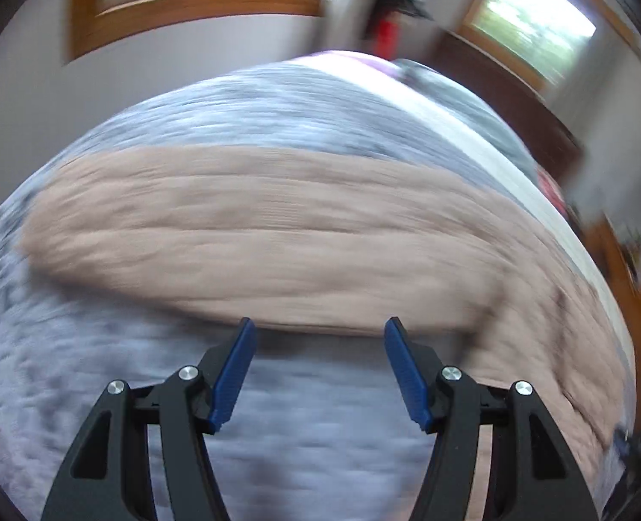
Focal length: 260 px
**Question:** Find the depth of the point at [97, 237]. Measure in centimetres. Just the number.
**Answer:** 15

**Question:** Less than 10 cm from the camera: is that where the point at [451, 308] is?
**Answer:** Nope

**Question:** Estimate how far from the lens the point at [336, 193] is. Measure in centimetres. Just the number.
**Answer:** 24

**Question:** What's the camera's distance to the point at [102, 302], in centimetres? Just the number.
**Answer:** 14

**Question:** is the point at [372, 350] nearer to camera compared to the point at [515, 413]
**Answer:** Nope

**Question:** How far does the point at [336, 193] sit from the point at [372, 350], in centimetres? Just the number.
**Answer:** 14

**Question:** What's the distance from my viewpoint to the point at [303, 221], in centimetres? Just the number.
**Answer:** 21

